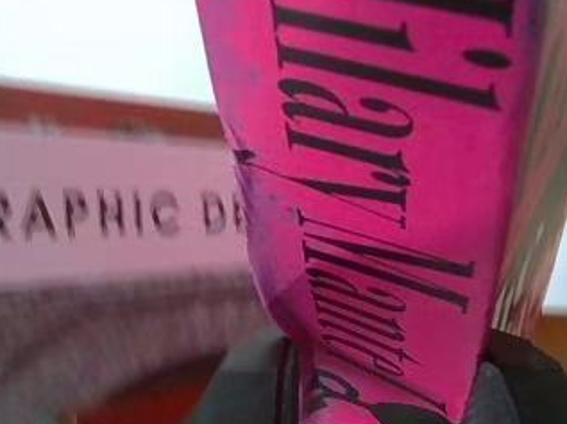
How far does the camera sit from the surface at column 267, row 138? A rough figure will do. Reply in plain English. Answer: Looks like 0.06 m.
Depth estimate for the surface at column 446, row 310, please. A rough figure will do. Reply in plain English. Answer: Estimated at 0.07 m.
If you stretched a string from the surface at column 462, row 369 straight to the surface at column 446, row 310, how long would it be? A rough figure will do. Reply in plain English. Answer: I'd say 0.01 m.
Compute the depth of the surface at column 480, row 399 in camera coordinates. A rough figure will do. Reply in plain English. Answer: Roughly 0.08 m from the viewpoint.
Estimate the true distance between the surface at column 235, row 389 and the surface at column 532, row 394. A rough figure will do. Reply in plain English. Answer: My estimate is 0.03 m.
What distance is the surface at column 462, row 369 from the camera at? A rough figure will do. Reply in plain English. Answer: 0.08 m from the camera.
